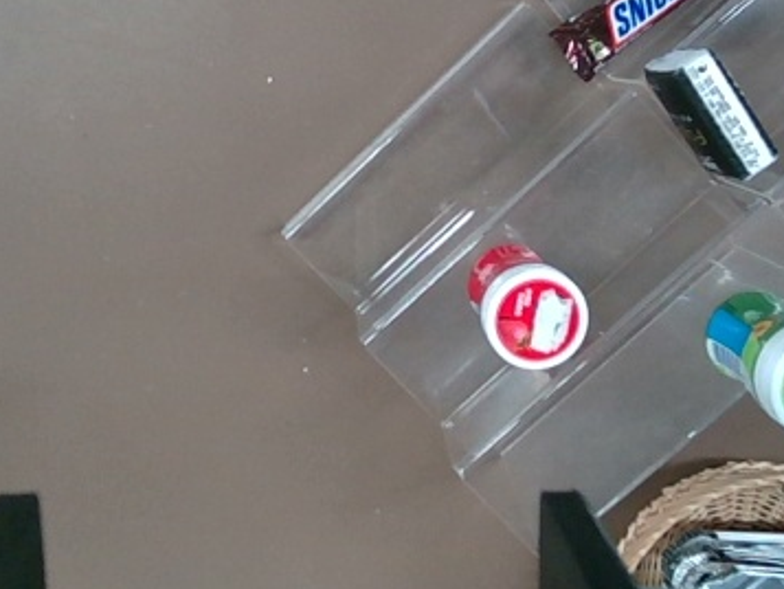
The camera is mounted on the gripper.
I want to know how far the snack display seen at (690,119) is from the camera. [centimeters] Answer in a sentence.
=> Relative to the camera, the snack display seen at (690,119) sits at a depth of 45.8cm.
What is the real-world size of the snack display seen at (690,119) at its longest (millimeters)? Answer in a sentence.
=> The object referred to as the snack display seen at (690,119) is roughly 77mm long.
